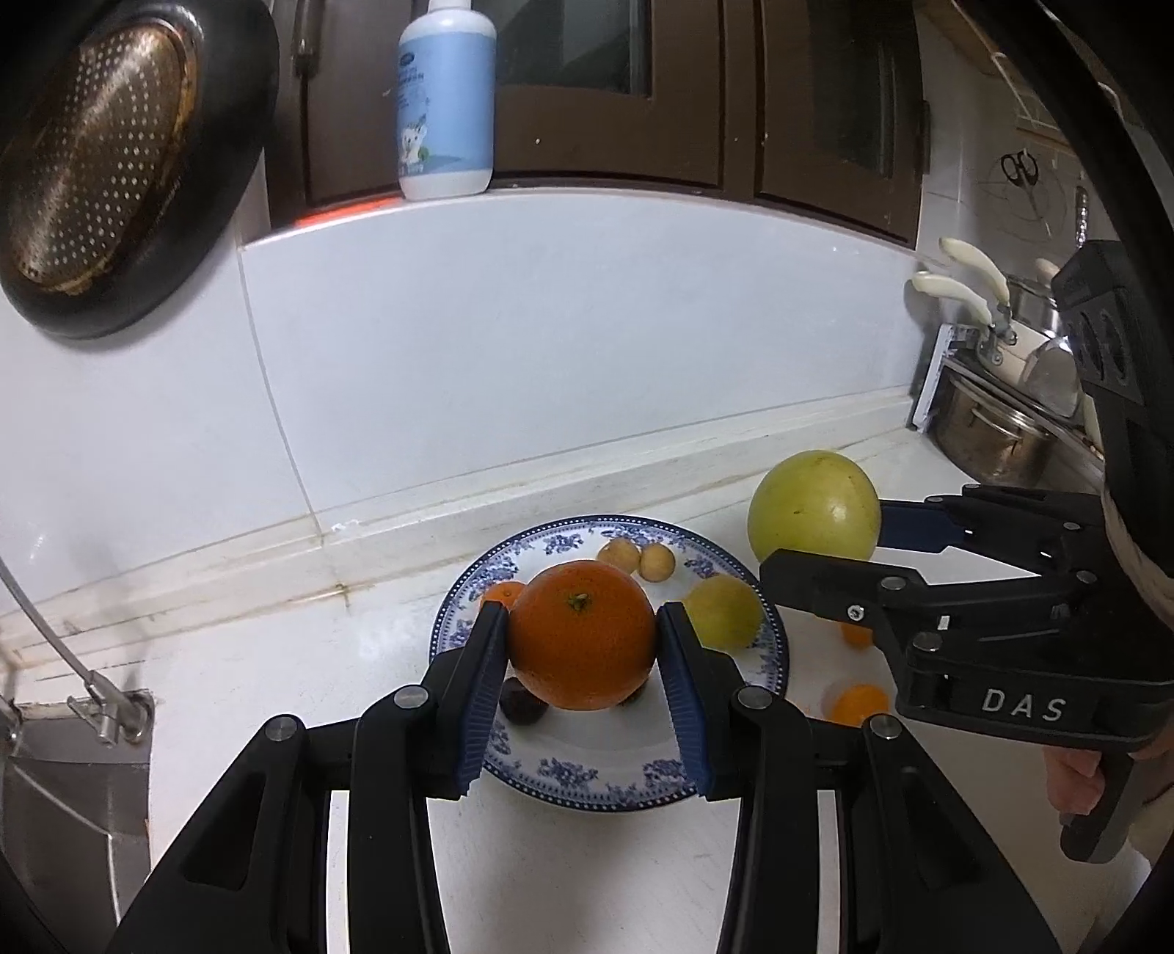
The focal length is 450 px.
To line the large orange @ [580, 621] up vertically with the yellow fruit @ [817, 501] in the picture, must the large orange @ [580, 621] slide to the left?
no

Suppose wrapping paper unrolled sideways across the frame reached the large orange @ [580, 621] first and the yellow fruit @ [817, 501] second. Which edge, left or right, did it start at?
left

